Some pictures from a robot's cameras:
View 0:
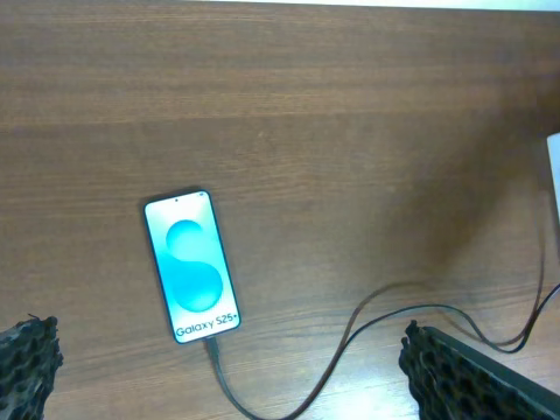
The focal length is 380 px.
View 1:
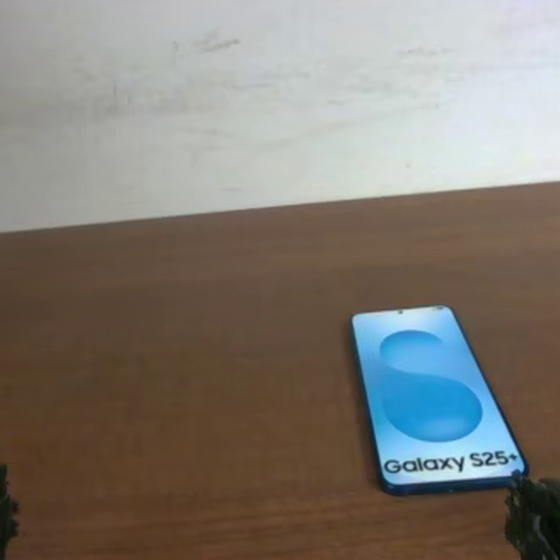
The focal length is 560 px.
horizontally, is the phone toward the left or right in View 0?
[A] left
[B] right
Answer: [A] left
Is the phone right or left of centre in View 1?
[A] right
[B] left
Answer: [A] right
